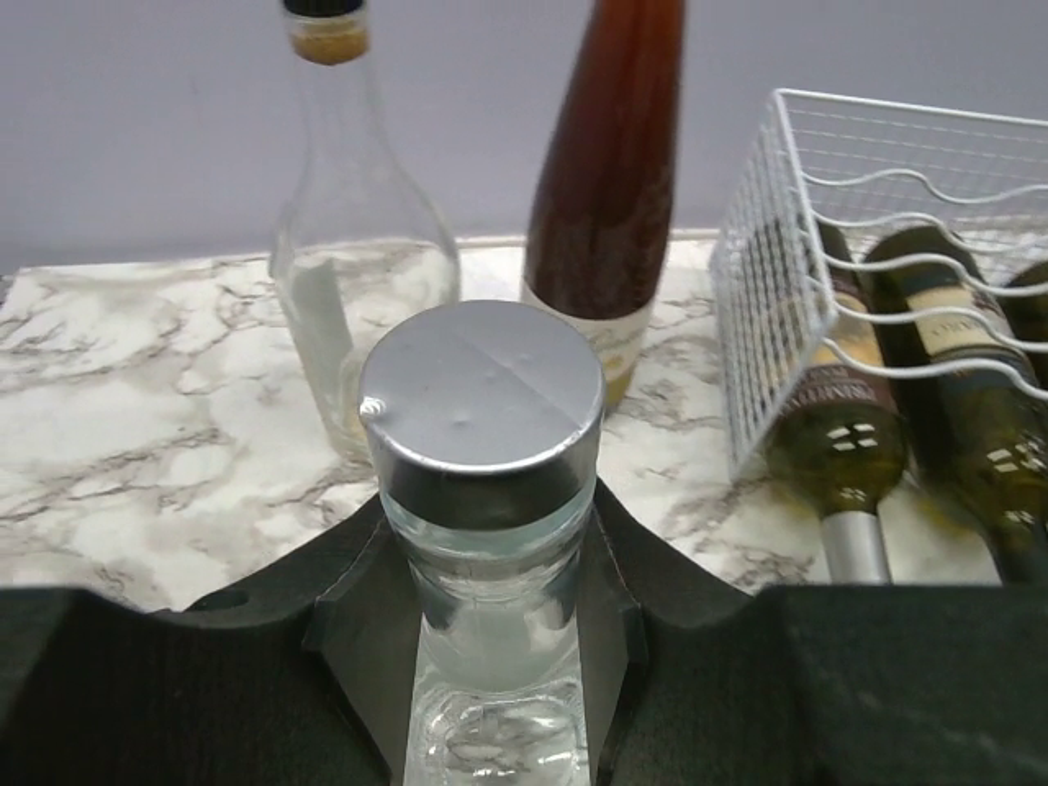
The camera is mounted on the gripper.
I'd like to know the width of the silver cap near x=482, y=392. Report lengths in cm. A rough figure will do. 4
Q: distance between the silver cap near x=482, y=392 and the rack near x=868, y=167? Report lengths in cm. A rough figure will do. 42
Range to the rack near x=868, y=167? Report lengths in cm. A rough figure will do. 41
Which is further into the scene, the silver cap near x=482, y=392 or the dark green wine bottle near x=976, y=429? dark green wine bottle
